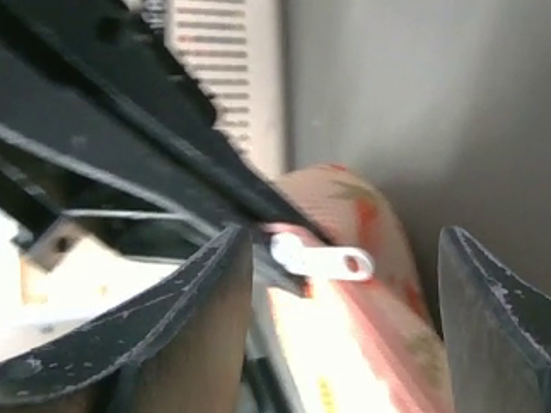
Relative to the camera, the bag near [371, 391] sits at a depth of 15.4 centimeters.
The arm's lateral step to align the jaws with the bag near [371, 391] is 0.6 centimeters right.
